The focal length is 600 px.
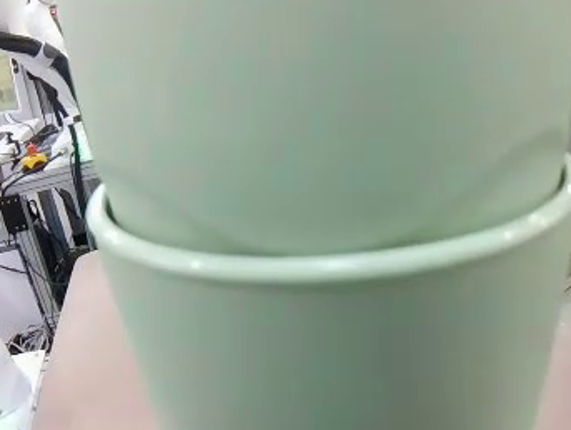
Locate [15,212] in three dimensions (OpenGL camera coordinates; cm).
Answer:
(-111.4, 1.7, -231.3)

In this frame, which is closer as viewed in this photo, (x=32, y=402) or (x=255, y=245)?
(x=255, y=245)

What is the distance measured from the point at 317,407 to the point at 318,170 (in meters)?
0.03

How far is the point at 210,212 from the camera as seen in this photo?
0.07m

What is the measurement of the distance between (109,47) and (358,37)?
28 millimetres

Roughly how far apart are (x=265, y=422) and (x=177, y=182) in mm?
32

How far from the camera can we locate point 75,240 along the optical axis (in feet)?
9.62

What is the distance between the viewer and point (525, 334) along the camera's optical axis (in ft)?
0.24

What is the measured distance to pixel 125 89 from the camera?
64mm

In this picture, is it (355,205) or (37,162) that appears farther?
(37,162)

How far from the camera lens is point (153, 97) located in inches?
2.47

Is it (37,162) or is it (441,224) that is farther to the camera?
(37,162)

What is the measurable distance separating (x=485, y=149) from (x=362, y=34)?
19mm

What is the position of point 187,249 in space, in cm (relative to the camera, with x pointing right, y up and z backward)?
(-1.1, -0.4, -6.9)

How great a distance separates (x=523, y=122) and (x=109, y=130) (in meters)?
0.05

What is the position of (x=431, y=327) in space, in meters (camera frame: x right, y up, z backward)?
(0.016, -0.013, -0.065)

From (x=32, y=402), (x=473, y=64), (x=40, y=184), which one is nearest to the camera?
(x=473, y=64)

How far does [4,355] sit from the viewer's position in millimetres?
857

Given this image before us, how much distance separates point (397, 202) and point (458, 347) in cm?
2.0

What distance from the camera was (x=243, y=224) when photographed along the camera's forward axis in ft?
0.21

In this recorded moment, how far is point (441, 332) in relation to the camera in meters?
0.07

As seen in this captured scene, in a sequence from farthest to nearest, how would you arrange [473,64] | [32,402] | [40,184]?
[40,184]
[32,402]
[473,64]

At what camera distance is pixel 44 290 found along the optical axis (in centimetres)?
242.1
